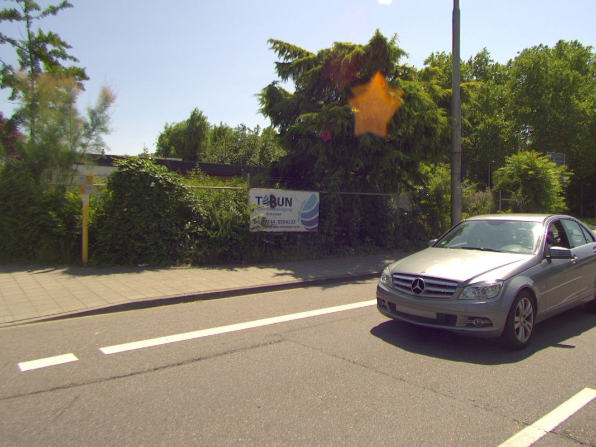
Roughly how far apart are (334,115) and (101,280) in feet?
22.9

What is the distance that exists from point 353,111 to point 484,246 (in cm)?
870

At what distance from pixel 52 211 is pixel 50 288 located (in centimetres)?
319

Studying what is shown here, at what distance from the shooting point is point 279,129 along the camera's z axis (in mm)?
15138

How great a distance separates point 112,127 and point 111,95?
0.85 metres

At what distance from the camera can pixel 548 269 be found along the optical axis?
530cm

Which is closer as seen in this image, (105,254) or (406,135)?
(105,254)

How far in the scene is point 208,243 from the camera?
34.5 feet

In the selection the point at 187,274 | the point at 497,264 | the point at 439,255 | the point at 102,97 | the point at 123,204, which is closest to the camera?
the point at 497,264

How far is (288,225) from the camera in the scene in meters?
11.4

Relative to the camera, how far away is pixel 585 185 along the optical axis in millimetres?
73261

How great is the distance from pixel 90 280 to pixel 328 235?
5908 mm

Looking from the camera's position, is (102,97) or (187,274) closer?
(187,274)

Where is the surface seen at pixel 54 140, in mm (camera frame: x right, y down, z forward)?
(-5674, -1871, 10496)

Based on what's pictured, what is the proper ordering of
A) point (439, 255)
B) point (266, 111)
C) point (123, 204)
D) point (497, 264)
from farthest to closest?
point (266, 111) > point (123, 204) > point (439, 255) > point (497, 264)

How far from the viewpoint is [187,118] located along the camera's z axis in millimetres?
45297

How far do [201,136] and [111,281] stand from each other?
38864 millimetres

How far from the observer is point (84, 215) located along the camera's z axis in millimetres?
10938

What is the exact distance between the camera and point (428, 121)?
1372cm

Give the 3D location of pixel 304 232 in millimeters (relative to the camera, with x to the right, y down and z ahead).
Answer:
(183, 232, 12206)

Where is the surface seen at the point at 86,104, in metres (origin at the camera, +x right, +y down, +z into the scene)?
(-5.08, -2.74, 10.75)

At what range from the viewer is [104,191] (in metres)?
10.5
